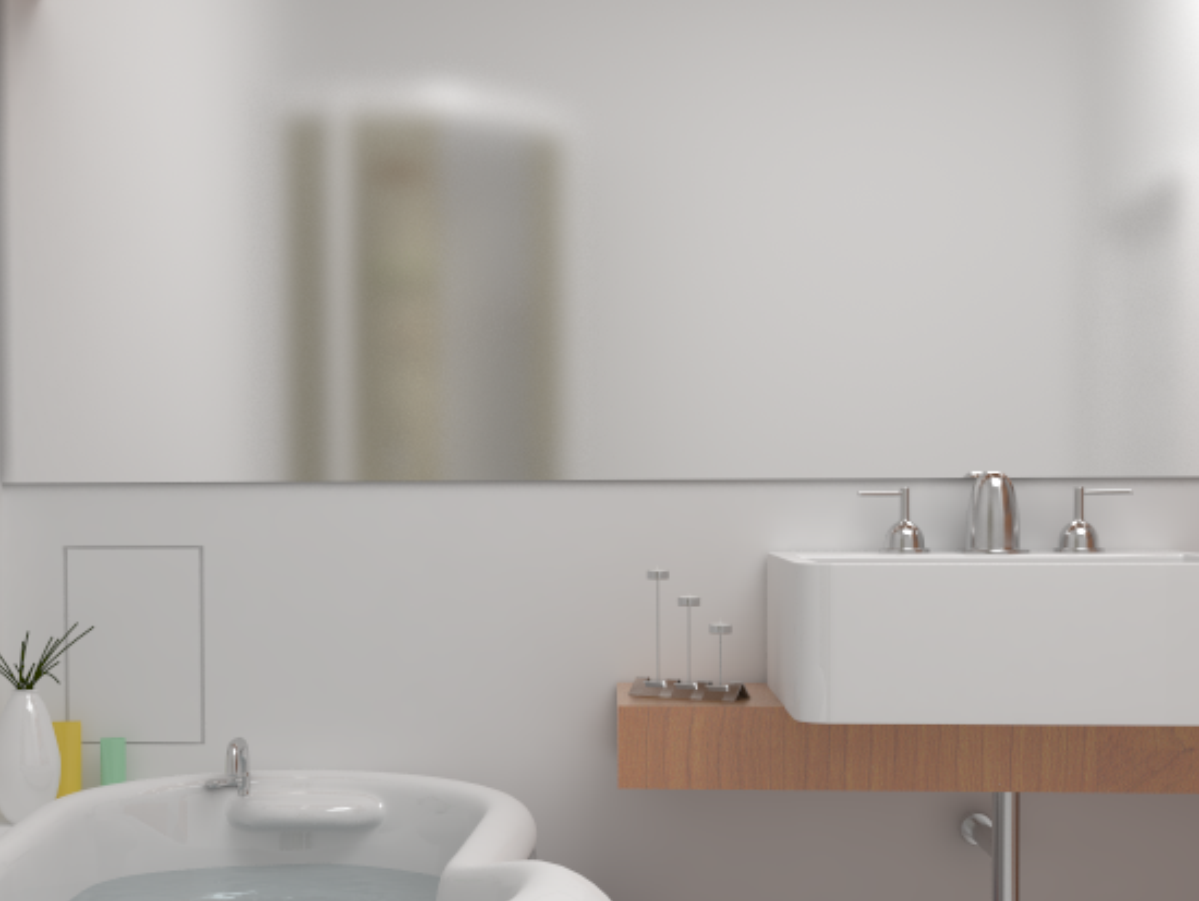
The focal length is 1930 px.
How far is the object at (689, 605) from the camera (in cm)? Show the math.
Endpoints: (666, 571), (666, 700)
Physical span ≈ 19.7 cm
Apparent span = 700 − 571 = 129 px
Distance from the camera = focal length × physical span ÷ apparent span = 1930 × 19.7 ÷ 129 = 294.7 cm
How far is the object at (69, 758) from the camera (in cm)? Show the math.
Endpoints: (66, 720), (71, 794)
Physical span ≈ 12.5 cm
Apparent span = √((71 − 66)² + (794 − 720)²) = 74 px
Distance from the camera = focal length × physical span ÷ apparent span = 1930 × 12.5 ÷ 74 = 326.0 cm
